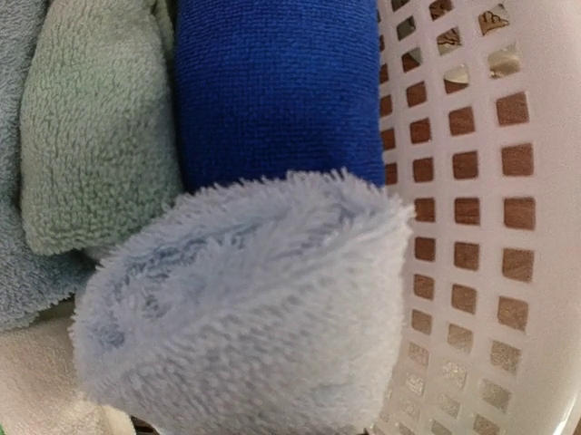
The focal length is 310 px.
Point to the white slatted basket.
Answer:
(481, 182)

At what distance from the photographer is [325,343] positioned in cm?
5.4

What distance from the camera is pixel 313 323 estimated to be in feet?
0.171

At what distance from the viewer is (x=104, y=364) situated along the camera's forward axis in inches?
2.04

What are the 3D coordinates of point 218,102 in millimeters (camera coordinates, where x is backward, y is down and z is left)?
(-64, -28, 18)

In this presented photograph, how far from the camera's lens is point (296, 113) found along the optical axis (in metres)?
0.065

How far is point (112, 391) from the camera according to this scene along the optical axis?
1.99 inches

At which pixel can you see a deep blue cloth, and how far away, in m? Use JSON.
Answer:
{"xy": [277, 91], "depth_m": 0.063}

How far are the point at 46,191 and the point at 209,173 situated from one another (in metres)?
0.040

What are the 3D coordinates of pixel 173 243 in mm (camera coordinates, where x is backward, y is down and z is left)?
(-59, 3, 25)

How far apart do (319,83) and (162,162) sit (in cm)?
4.1

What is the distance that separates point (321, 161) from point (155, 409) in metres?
0.067

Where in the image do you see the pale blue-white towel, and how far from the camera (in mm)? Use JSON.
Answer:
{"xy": [245, 308], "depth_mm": 50}

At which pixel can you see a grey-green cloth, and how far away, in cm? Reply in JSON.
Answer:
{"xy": [86, 136], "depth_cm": 5.5}

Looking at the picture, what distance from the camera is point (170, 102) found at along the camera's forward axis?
0.216 ft

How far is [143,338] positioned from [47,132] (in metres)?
0.050

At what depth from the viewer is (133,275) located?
0.058 metres

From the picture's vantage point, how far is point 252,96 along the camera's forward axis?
63 millimetres
